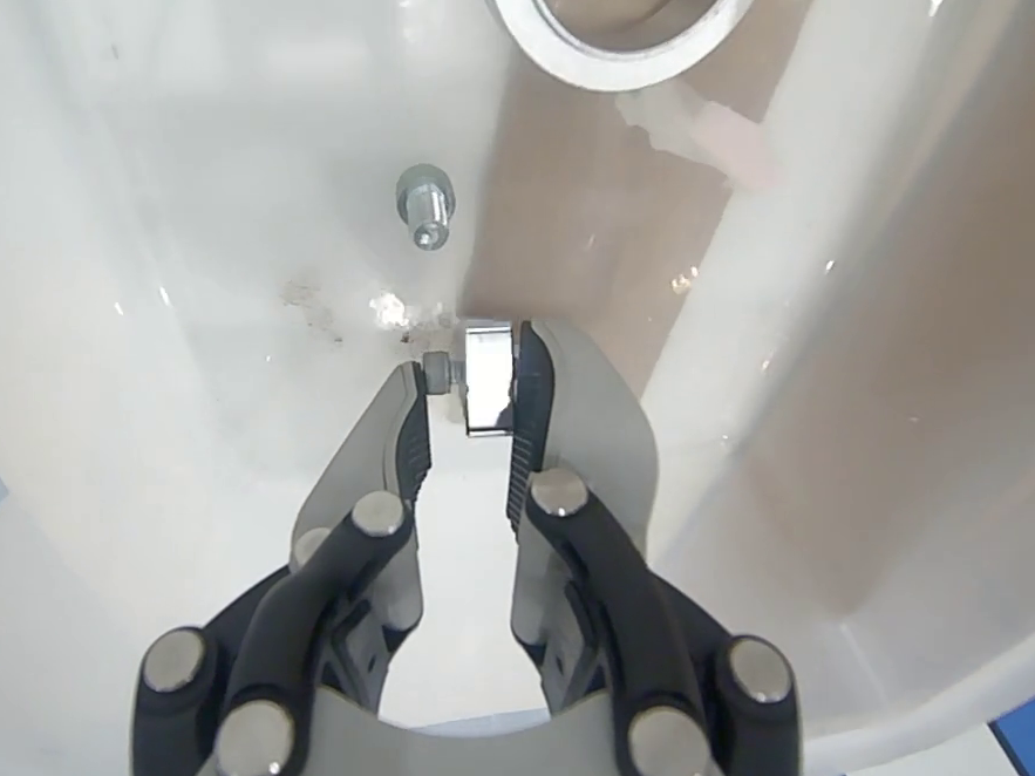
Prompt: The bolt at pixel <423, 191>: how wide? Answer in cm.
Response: 1.3 cm

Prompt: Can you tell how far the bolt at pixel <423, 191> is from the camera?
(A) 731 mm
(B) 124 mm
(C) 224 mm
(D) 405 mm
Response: B

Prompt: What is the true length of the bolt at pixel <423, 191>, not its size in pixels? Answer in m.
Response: 0.019 m

